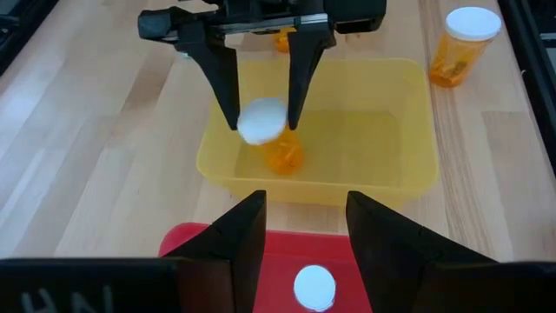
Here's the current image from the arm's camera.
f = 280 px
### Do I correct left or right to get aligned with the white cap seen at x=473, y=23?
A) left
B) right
B

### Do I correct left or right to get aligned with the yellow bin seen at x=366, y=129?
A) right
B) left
A

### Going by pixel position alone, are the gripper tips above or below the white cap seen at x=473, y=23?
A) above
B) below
B

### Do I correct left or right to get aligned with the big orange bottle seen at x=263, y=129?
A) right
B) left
B

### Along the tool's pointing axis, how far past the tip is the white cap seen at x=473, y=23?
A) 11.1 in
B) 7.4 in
B

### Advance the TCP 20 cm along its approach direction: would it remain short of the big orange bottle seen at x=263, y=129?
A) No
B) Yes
A

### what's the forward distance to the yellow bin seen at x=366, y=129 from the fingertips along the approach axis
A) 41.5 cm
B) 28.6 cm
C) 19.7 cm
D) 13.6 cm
C

